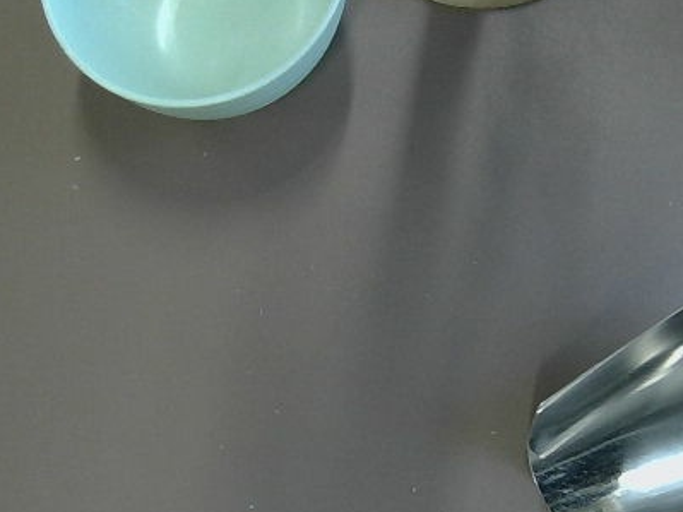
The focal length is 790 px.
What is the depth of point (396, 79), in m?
0.377
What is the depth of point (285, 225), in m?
0.375
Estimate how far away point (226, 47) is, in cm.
37.8
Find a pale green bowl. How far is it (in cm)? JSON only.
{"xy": [195, 40], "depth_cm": 37.9}
